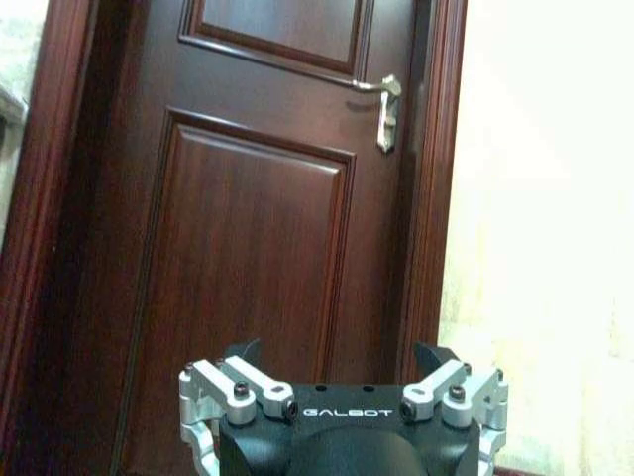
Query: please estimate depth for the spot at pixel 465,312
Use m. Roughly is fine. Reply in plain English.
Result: Looking through the camera, the spot at pixel 465,312 is about 0.69m away.
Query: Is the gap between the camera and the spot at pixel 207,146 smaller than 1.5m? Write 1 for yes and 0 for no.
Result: 1
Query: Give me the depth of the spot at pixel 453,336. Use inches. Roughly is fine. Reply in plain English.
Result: The spot at pixel 453,336 appears at a camera distance of 27in.
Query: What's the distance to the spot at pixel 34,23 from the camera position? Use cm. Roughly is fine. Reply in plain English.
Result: In camera coordinates, the spot at pixel 34,23 has a depth of 62cm.
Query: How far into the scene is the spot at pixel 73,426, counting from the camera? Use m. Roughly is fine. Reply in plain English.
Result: Looking through the camera, the spot at pixel 73,426 is about 0.67m away.
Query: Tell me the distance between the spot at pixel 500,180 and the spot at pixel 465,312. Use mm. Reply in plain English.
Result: The distance separating the spot at pixel 500,180 and the spot at pixel 465,312 is roughly 238mm.
